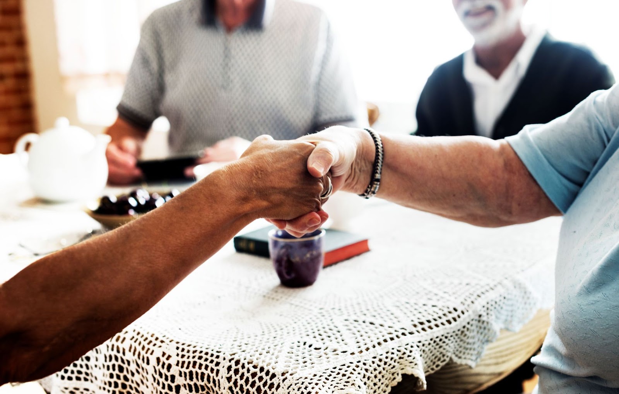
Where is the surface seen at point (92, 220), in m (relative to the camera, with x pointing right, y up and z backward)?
(-0.47, -0.05, -1.14)

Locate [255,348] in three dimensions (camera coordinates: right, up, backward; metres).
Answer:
(-0.06, -0.18, -0.63)

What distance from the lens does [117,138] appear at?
6.01 ft

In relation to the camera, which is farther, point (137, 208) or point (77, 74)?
point (77, 74)

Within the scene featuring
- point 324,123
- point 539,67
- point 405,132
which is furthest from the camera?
point 405,132

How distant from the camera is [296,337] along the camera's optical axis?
65 cm

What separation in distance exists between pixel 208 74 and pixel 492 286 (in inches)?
56.3

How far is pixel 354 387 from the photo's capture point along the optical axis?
0.57 metres

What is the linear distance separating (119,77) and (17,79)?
1.29 metres

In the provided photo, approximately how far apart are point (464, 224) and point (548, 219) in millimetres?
207

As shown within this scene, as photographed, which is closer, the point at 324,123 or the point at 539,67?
the point at 539,67

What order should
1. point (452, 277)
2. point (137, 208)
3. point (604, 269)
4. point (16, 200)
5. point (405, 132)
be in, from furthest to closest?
point (405, 132)
point (16, 200)
point (137, 208)
point (452, 277)
point (604, 269)

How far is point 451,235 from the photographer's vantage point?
1050mm

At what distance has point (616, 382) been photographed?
62 centimetres

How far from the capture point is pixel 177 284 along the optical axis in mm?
665

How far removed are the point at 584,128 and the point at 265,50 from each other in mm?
1355

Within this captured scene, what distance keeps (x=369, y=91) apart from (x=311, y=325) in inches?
73.8

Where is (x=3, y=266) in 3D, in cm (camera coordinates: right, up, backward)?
(-51, -11, -88)

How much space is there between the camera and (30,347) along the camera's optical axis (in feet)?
1.77

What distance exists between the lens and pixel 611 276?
0.62 meters

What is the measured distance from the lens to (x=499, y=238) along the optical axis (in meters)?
1.03

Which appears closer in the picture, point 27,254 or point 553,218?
point 27,254

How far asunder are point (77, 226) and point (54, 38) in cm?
356
